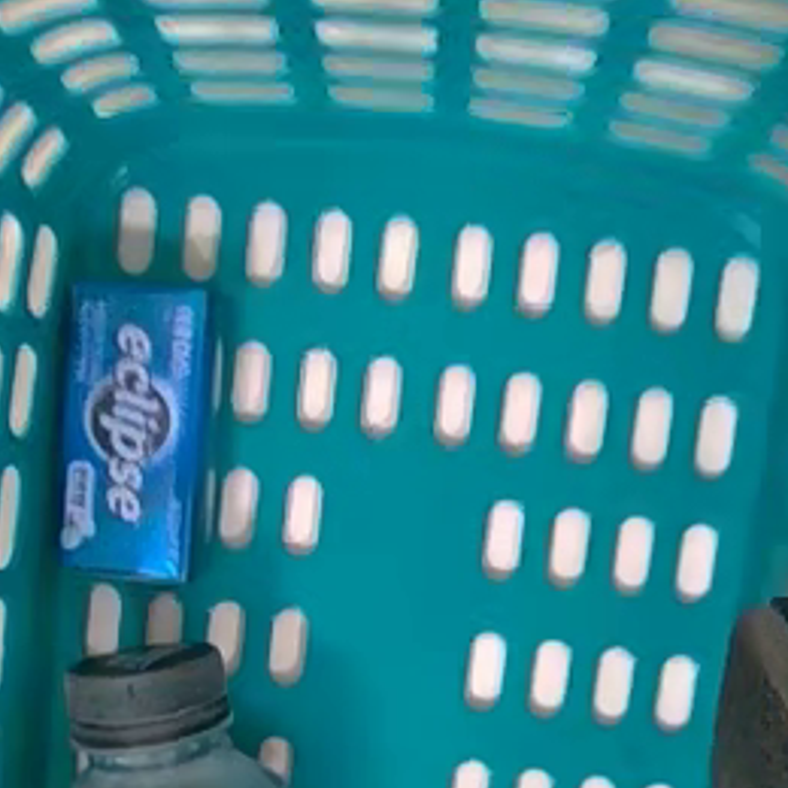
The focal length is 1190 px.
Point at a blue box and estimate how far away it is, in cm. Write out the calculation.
Location: (140, 337)
Edge pixels: (129, 576), (141, 286)
Size in the image = sqrt((141 - 129)^2 + (576 - 286)^2) = 290 px
Physical size ≈ 7.5 cm
Depth = focal length * physical size / size in the image = 1190 * 7.5 / 290 = 30.8 cm
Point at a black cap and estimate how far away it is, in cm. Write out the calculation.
Location: (134, 698)
Edge pixels: (67, 705), (227, 688)
Size in the image = sqrt((227 - 67)^2 + (705 - 688)^2) = 161 px
Physical size ≈ 3.9 cm
Depth = focal length * physical size / size in the image = 1190 * 3.9 / 161 = 28.8 cm
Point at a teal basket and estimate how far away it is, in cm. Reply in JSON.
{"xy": [698, 222], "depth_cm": 31.4}
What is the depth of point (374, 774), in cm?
33.7
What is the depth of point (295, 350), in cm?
32.4
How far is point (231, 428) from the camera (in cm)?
32.7
